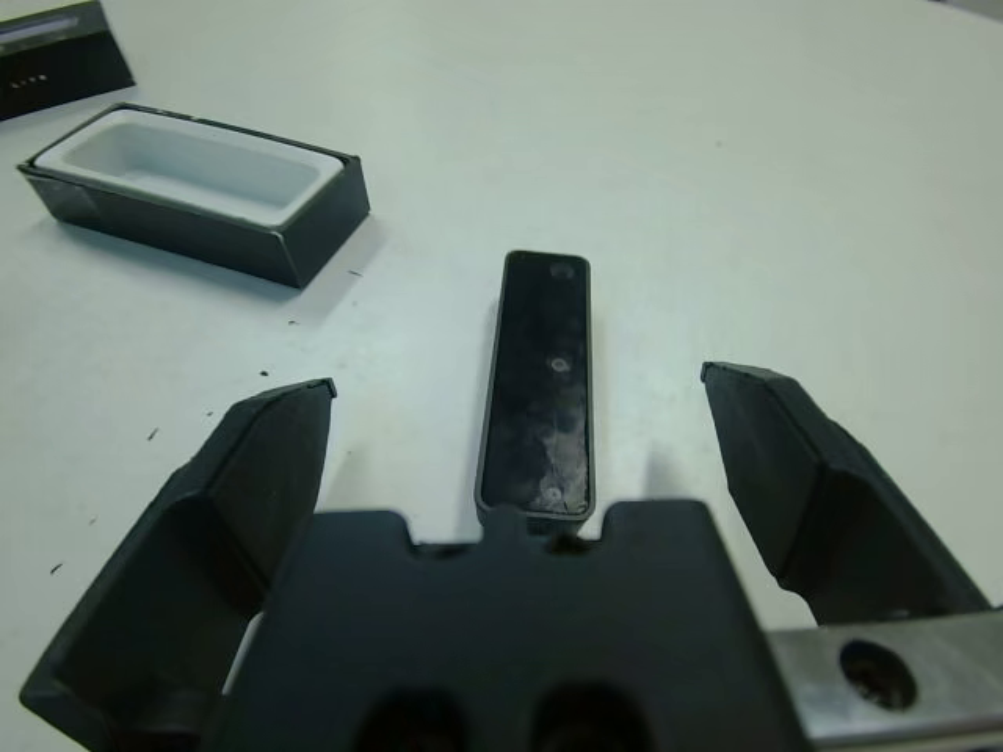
Physically, the box at <273, 223> is about 4 in in length.
